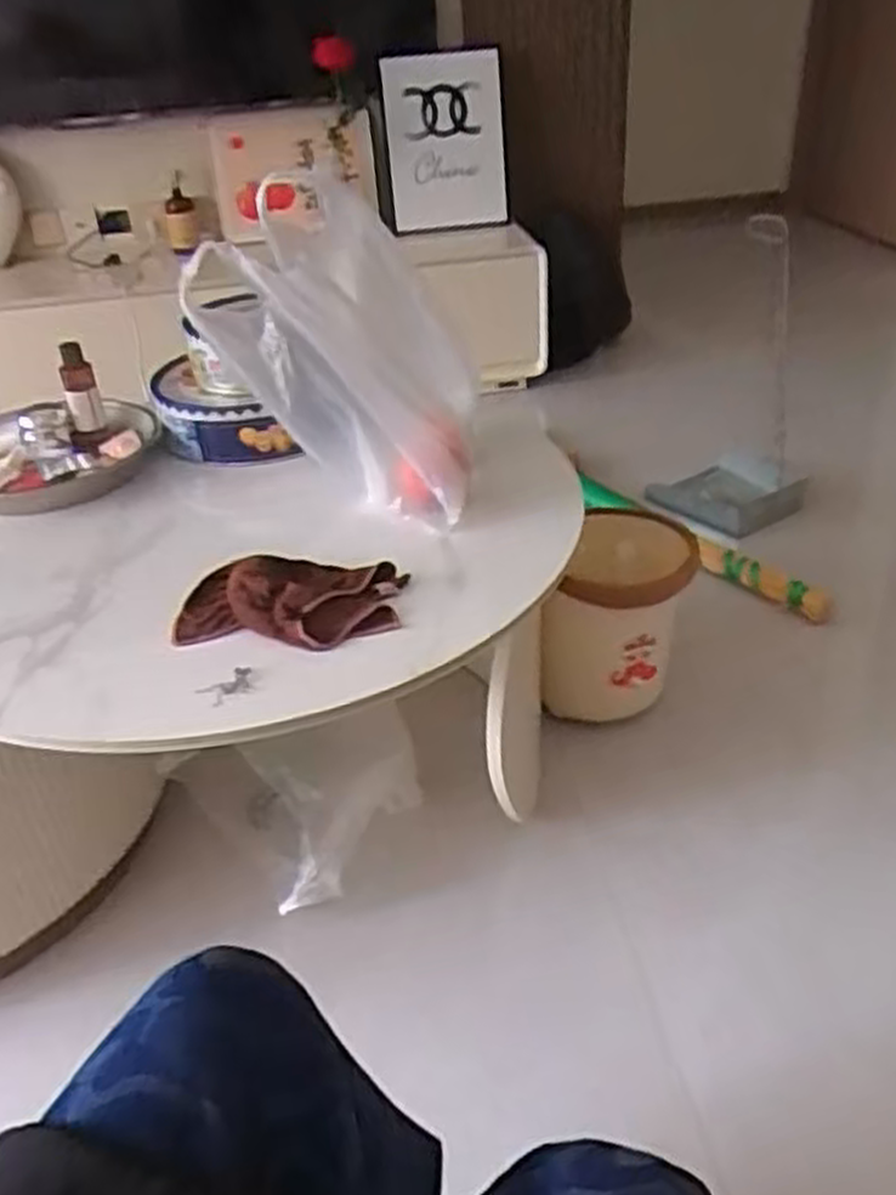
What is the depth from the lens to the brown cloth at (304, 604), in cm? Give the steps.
Edge pixels: (176, 615), (400, 624)
True span parallel to the image plane ≈ 21.6 cm
Span in pixels = √((400 - 176)² + (624 - 615)²) = 224 px
Focal length ≈ 950 px
Distance from the camera = focal length · true span / span in pixels = 950 · 21.6 / 224 = 91.6 cm
